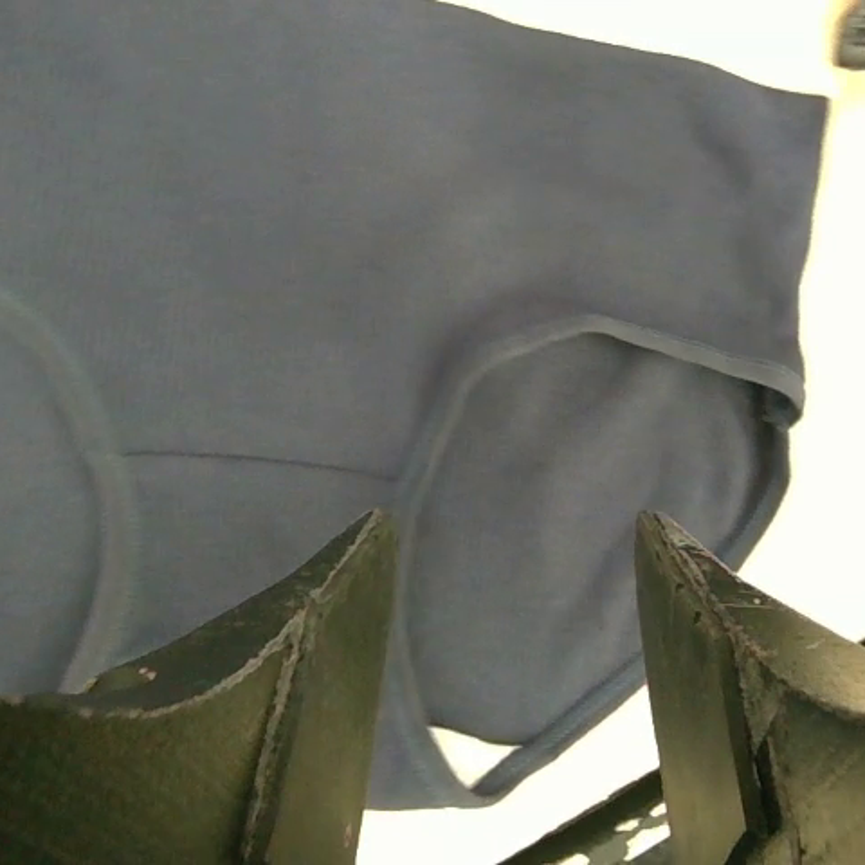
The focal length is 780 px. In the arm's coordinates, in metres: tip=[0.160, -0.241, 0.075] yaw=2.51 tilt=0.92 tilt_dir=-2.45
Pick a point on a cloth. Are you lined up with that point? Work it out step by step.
Cloth: pixel (217, 274)
Where the gripper would land if it went straight down: (440, 506)
Gap right in the image ≈ -0.057 m
Gap up in the image ≈ 0.059 m
Image right, in the arm's axes = (cos(yaw), sin(yaw)) = (cos(2.51), sin(2.51)) = (-0.807, 0.590)
Image up, in the arm's axes = (-sin(yaw), cos(yaw)) = (-0.590, -0.807)
Move = gap right * image right + gap up * image up = -0.057 * (-0.807, 0.590) + 0.059 * (-0.590, -0.807) = (0.011, -0.081) m
Goal = tip + move = (0.160, -0.241) + (0.011, -0.081) = (0.171, -0.322) m
Distance to move = sqrt(0.011^2 + (-0.081)^2) = 0.082 m
Lined up (within 0.02 m)? 0.082 >= 0.02, so no
